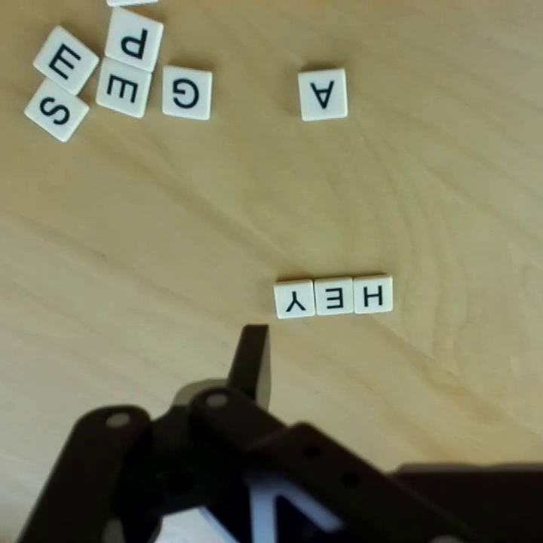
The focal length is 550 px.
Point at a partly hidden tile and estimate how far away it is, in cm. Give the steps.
Position in the image: (57, 110)
Opposite edges: (43, 128), (68, 93)
Size in the image = sqrt((68 - 43)^2 + (128 - 93)^2) = 43 px
True size ≈ 1.8 cm
Distance from the camera = focal length * true size / size in the image = 550 * 1.8 / 43 = 23.0 cm
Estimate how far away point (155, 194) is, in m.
0.24
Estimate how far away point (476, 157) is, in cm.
24.0
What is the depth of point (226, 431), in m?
0.10
